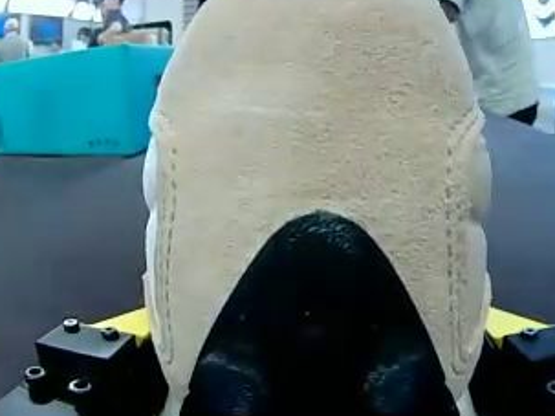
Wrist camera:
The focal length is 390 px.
Looking from the camera, how much further away is the spot at pixel (10,10) than the spot at pixel (114,147)? [cm] No need to be exact. 378cm
How far away from the viewer does the spot at pixel (26,19) sit? [cm] No need to be exact. 439cm
So how far away from us is the spot at pixel (242,143) in this picture? [cm] No need to be exact. 6cm
Can you tell how far the spot at pixel (304,158) is from the camera? [cm] No need to be exact. 6cm
